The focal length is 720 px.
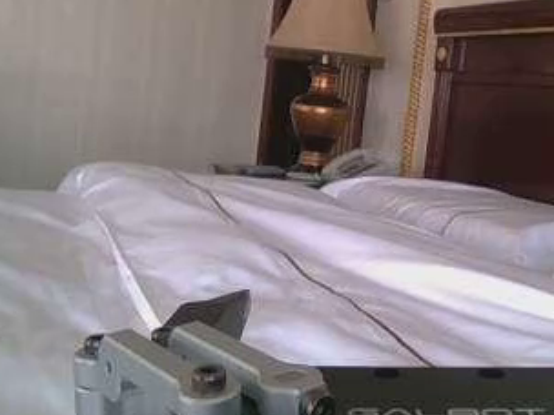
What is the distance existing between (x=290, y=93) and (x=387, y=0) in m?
1.205

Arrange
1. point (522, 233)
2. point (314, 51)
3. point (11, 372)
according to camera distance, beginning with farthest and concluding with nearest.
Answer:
point (314, 51) > point (522, 233) > point (11, 372)

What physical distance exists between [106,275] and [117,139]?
2.766 m

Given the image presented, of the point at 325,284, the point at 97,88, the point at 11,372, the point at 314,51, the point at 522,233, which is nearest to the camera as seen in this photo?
the point at 11,372

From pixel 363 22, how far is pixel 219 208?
152.3cm

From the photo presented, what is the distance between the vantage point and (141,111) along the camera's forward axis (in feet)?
12.032

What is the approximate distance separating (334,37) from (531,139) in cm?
89.7

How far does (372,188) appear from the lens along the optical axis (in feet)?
5.816

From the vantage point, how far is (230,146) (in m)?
3.847

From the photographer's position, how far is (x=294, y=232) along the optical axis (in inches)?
40.20

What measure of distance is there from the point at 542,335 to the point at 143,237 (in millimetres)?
579

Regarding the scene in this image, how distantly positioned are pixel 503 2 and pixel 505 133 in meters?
0.361

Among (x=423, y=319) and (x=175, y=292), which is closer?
(x=423, y=319)

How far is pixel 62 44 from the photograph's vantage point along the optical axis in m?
3.494

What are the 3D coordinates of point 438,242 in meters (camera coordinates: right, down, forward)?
(0.227, 0.050, 0.987)

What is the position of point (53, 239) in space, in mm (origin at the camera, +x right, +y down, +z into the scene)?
(-326, 44, 1132)

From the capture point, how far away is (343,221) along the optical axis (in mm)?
1069

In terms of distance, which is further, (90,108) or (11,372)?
(90,108)

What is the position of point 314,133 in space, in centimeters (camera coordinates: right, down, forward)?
(13.8, -26.5, 254.6)

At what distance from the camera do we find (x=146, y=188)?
127.0cm

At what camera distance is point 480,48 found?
6.475ft

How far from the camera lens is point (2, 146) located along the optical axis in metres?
3.490
